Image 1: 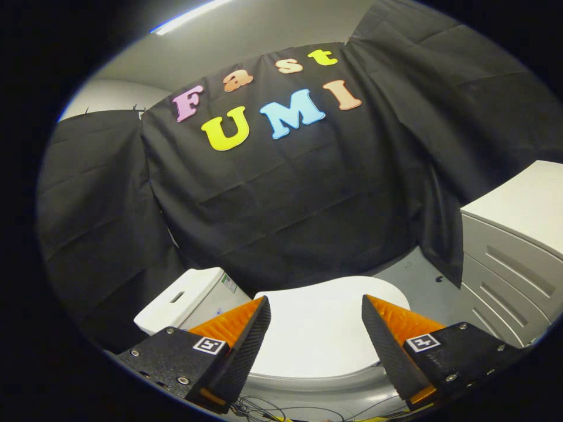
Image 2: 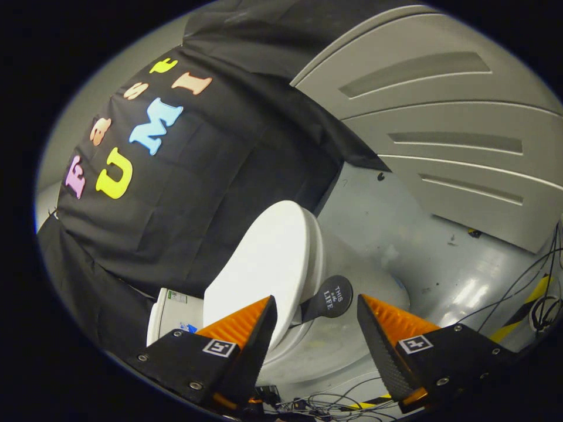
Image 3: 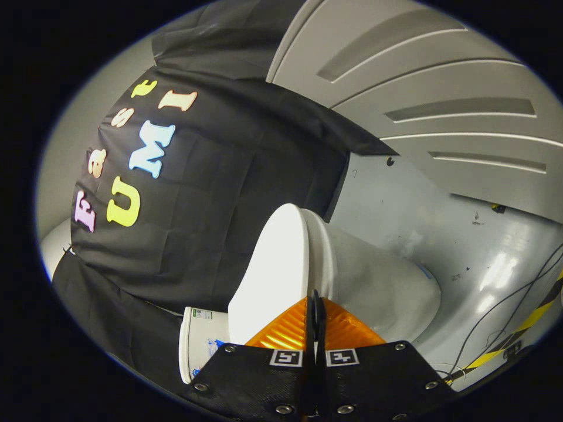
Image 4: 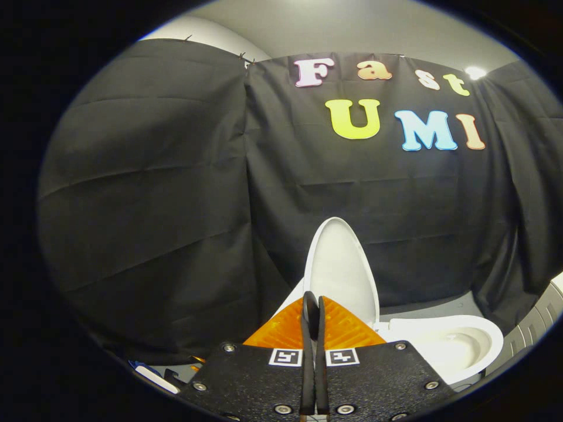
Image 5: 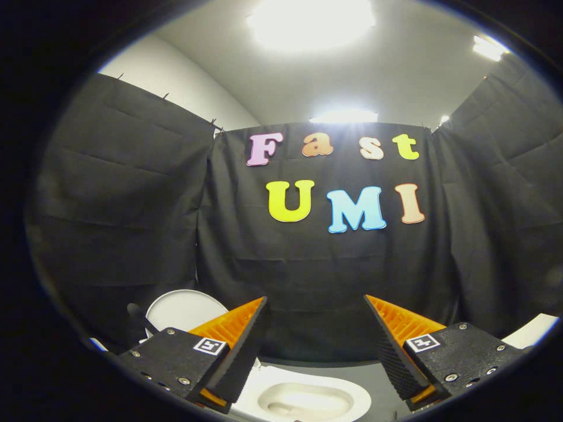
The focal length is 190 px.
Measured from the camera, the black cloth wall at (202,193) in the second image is 103.8 cm away.
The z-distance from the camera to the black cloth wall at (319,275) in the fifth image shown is 106.3 cm.
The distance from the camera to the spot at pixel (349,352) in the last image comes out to 86.4 cm.
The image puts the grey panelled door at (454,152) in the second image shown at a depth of 17.4 cm.
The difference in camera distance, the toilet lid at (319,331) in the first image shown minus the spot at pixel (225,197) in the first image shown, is -78.3 cm.
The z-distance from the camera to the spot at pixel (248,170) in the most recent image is 134.5 cm.
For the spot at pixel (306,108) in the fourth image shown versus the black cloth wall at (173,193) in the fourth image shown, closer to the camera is the black cloth wall at (173,193) in the fourth image shown.
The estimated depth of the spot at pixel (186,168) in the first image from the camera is 112.9 cm.
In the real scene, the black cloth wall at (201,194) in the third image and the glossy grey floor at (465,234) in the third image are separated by 120.1 cm, point to point.
